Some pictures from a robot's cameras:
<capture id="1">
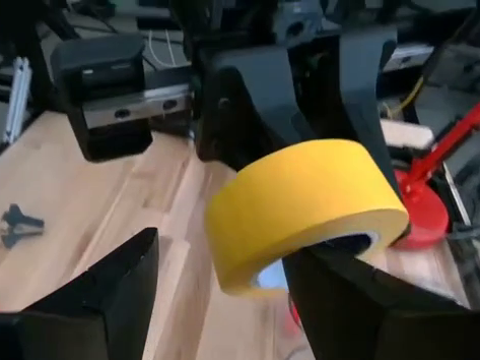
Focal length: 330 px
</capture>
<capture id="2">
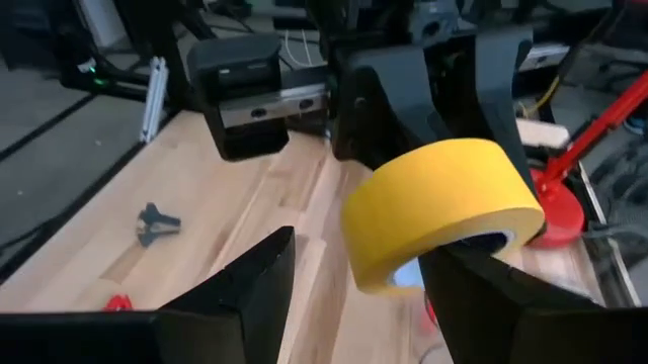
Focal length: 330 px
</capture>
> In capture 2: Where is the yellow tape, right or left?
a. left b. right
b
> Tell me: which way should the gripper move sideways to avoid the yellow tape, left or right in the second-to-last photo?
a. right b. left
b
